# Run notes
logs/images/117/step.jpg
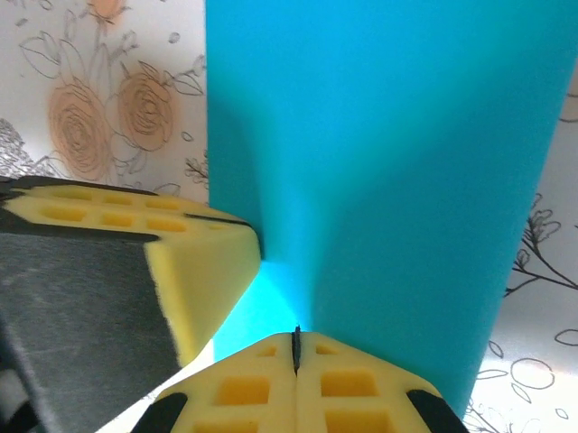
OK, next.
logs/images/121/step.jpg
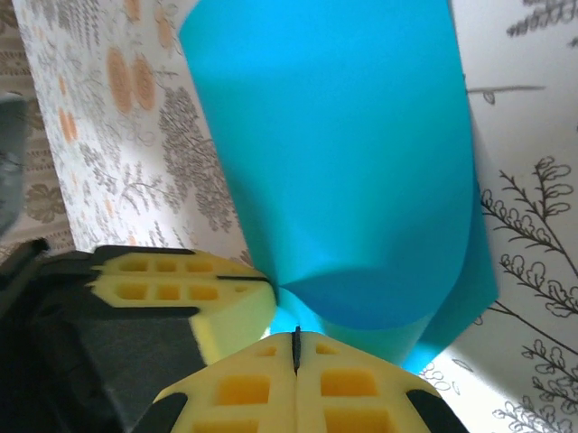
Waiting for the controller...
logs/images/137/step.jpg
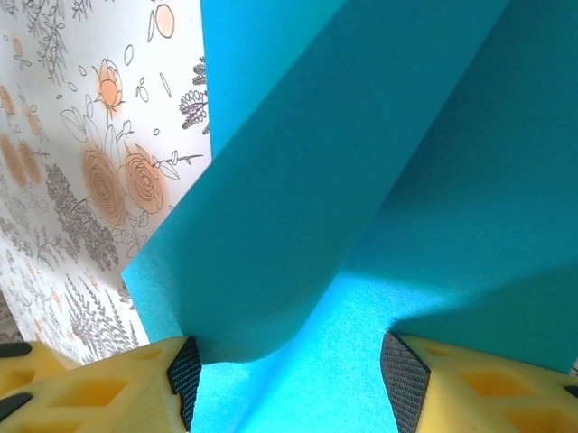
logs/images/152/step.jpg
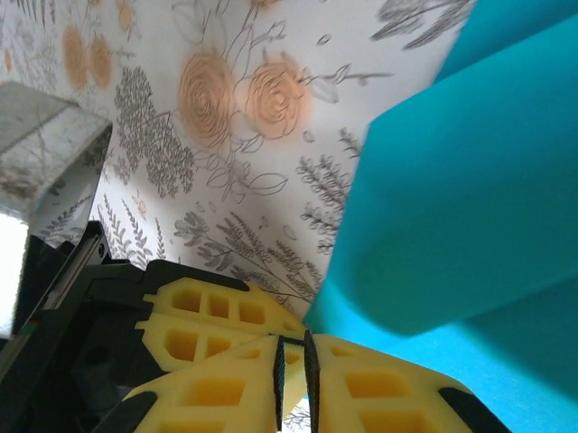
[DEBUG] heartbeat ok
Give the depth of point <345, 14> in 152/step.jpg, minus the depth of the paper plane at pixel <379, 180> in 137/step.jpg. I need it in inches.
1.1
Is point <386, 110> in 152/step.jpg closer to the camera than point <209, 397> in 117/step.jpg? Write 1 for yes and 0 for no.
0
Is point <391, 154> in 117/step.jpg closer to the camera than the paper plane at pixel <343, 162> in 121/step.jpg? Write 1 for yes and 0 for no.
1
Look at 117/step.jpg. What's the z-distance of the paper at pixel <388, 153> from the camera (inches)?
3.1
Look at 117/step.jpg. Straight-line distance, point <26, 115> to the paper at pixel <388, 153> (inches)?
6.5
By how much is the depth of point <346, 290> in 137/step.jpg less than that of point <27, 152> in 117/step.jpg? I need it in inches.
2.9
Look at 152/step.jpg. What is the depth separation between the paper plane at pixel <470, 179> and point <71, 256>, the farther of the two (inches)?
2.0
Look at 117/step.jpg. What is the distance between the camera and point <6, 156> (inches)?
6.9
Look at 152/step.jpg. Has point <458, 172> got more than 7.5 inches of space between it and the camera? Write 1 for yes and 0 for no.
0
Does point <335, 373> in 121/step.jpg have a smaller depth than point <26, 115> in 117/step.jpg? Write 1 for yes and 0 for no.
1
